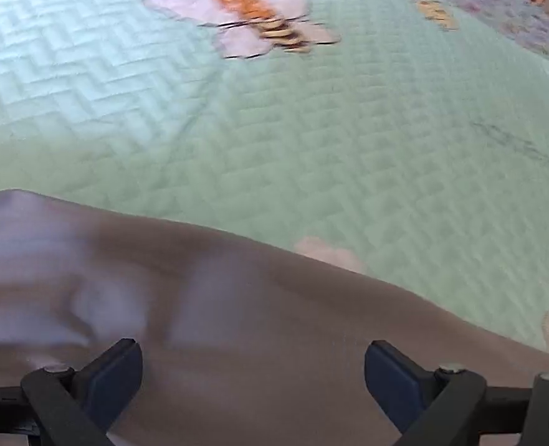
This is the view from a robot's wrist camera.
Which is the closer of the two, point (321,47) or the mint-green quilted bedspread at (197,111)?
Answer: mint-green quilted bedspread at (197,111)
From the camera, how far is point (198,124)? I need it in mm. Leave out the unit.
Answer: 268
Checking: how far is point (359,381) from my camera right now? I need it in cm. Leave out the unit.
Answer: 18.6
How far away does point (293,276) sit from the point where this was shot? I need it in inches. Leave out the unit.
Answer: 7.7
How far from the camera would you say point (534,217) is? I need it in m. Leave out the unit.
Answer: 0.361
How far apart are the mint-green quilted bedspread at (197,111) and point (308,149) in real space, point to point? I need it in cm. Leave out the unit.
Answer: 7.3
